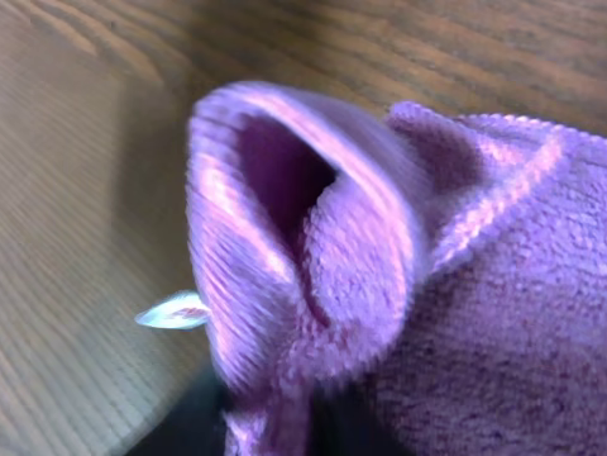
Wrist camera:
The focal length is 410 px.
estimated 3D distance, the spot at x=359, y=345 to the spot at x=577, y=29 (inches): 5.7
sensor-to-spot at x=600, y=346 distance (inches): 4.5
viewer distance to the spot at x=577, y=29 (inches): 6.1
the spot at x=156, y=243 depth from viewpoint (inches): 7.3
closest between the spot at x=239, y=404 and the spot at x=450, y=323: spot at x=239, y=404
